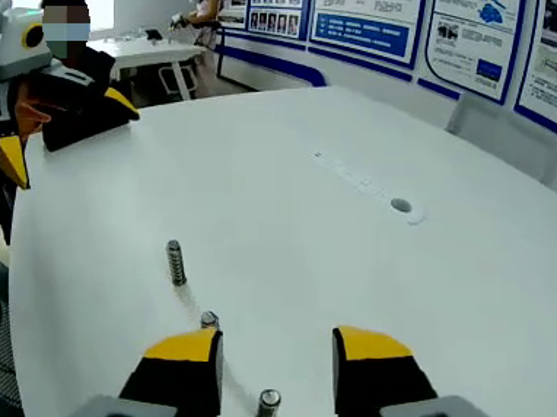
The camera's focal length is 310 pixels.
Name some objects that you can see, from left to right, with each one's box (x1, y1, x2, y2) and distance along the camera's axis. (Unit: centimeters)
white desk: [89, 38, 204, 101]; 193.1 cm
small metal spring: [166, 239, 187, 287]; 30.0 cm

